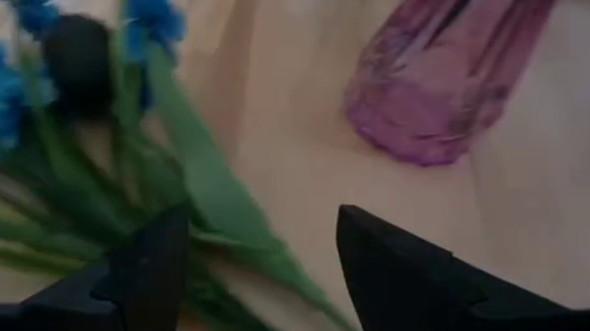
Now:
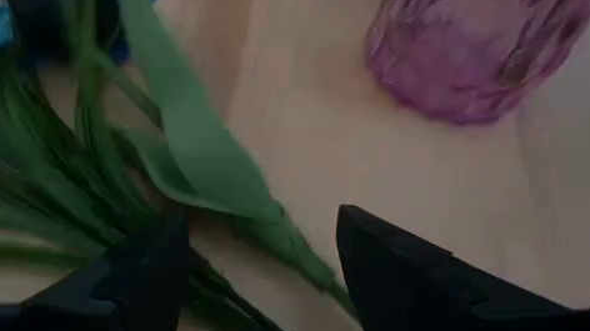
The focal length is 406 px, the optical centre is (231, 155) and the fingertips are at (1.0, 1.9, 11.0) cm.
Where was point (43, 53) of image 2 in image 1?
[77, 113]
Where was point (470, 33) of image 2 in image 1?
[429, 93]
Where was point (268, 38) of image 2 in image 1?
[263, 94]
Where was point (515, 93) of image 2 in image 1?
[466, 140]
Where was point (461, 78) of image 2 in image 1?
[424, 128]
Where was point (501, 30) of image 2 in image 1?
[452, 91]
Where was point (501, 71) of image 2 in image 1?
[454, 124]
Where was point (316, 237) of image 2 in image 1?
[311, 264]
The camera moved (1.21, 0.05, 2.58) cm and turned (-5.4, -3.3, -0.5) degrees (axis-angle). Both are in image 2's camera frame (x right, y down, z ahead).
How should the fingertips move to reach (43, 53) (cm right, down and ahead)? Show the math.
Same point in image 1: (77, 113)
Lens distortion: small
With the camera's turn undone = (77, 113) rotated by (5.4, 3.3, 0.5) degrees = (102, 74)
Shift in x = 102 − 43 = 59 px
Pixels from centre = 102 − 231 = -129 px
Depth = (focal length × move right − pixels from centre × move ahead) ÷ shift = (406 × 1.21 − (-129) × 2.58) ÷ 59 = (491.26 − (-332.82)) ÷ 59 = 824.08 ÷ 59 = 14.0 cm
Right of the camera = (x − centre x) × depth ÷ focal length = (43 − 231) × 14.0 ÷ 406 = -6.5 cm
Down from the camera = (y − centre y) × depth ÷ focal length = (53 − 155) × 14.0 ÷ 406 = -3.5 cm
From the fingertips = (right, down, depth) − fingertips = (-6.5, -3.5, 14.0) − (1.0, 1.9, 11.0) = (-7.5, -5.4, 3.0) cm
Would closing now pinch that exact spot? no
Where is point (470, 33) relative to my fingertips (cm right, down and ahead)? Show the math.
Same point in image 1: (429, 93)
Lens distortion: small
With the camera's turn undone = (429, 93) rotated by (5.4, 3.3, 0.5) degrees = (464, 53)
Shift in y = 53 − 33 = 20 px
Pixels from centre = 53 − 155 = -102 px
Depth = (focal length × move down − pixels from centre × move ahead) ÷ shift = (406 × 0.05 − (-102) × 2.58) ÷ 20 = (20.3 − (-263.16)) ÷ 20 = 283.46 ÷ 20 = 14.2 cm
Right of the camera ≈ 8.5 cm
Down from the camera ≈ -4.4 cm
From the fingertips = (right, down, depth) − fingertips = (8.5, -4.4, 14.2) − (1.0, 1.9, 11.0) = (7.5, -6.3, 3.2) cm
Would closing now pinch that exact spot? no
